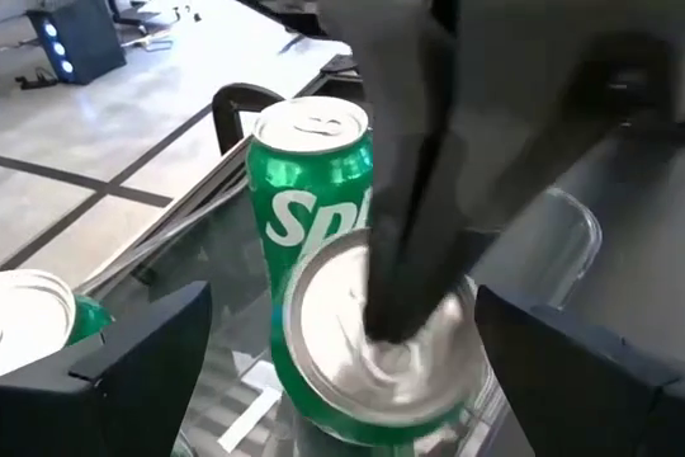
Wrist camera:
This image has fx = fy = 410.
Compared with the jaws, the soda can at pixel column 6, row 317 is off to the left.
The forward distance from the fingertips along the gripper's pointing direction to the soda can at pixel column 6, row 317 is five millimetres.
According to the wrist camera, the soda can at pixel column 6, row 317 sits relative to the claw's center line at eight millimetres down.
